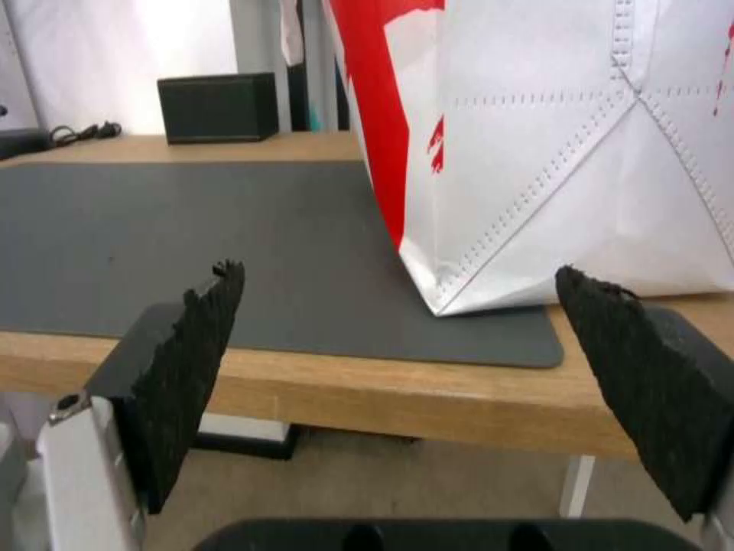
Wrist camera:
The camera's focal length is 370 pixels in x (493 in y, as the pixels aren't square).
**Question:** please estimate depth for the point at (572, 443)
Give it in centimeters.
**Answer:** 19.8 centimeters

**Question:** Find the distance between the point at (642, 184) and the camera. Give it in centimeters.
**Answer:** 22.0 centimeters

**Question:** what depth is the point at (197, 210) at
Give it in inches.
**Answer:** 17.5 inches

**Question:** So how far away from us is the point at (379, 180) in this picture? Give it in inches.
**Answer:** 10.0 inches

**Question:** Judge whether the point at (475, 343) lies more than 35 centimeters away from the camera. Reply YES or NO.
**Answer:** NO

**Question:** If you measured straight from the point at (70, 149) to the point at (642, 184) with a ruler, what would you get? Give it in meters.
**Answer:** 0.985 meters

